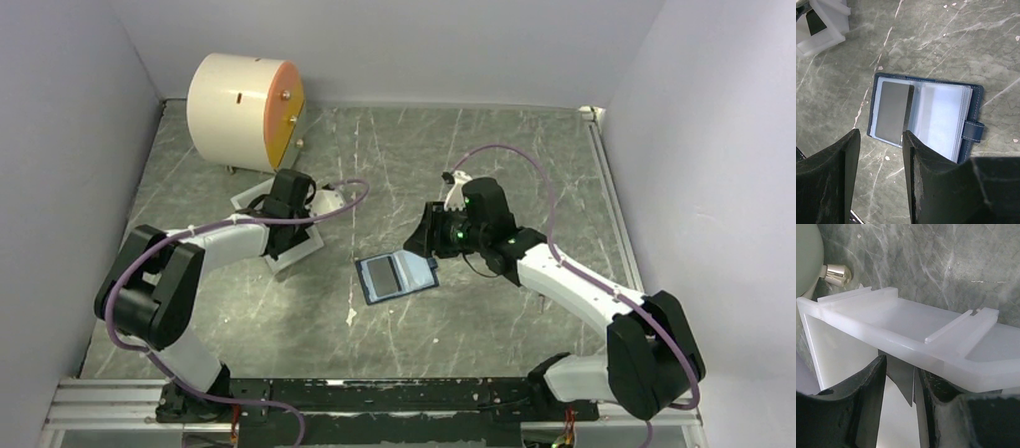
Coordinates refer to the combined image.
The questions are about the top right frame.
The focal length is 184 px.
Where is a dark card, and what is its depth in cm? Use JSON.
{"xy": [893, 112], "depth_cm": 26.3}
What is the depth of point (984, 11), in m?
0.21
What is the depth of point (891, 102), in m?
0.27
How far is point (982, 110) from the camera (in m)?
0.21
